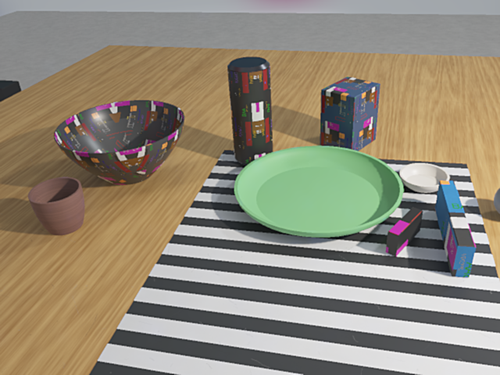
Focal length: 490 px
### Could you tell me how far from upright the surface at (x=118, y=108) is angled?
~17 deg

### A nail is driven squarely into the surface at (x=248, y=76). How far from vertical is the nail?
~90 deg

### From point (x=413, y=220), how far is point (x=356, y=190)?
~10.7 cm

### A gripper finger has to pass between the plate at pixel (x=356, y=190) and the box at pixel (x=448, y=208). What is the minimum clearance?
~3.6 cm

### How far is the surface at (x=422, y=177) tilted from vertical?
~88 deg

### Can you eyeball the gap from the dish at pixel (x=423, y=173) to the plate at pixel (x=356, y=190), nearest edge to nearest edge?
~0.8 cm

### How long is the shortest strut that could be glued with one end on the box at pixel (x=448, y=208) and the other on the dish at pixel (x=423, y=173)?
~2.3 cm

